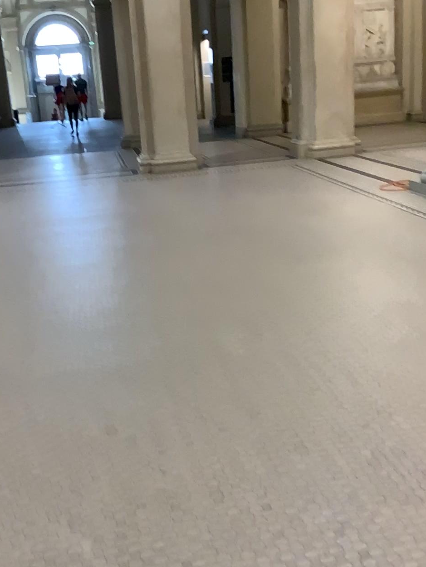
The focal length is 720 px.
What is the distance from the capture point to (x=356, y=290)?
15.9 ft

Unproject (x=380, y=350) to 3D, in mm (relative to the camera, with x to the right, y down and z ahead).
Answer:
(882, 356, 3862)

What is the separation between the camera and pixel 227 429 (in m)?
3.11

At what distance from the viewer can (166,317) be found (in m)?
4.51

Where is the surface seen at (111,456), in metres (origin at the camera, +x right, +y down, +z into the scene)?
(-0.41, 0.70, 2.93)

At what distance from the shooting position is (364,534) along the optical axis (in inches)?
94.3

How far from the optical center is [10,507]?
262cm

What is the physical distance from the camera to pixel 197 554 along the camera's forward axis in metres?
2.33

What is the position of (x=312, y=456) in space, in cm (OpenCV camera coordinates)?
(39, 68, 287)

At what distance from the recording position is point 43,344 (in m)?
4.19

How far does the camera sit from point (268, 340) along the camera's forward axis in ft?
13.4

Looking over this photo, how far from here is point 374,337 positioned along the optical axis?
4.05 meters
